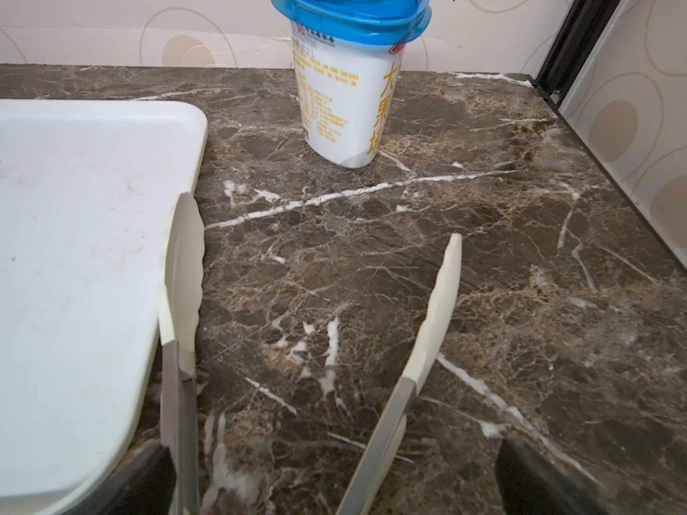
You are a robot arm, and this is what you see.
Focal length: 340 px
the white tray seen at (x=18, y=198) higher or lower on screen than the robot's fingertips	higher
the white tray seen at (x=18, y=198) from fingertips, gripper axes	left 8 inches, up 1 inch, forward 6 inches
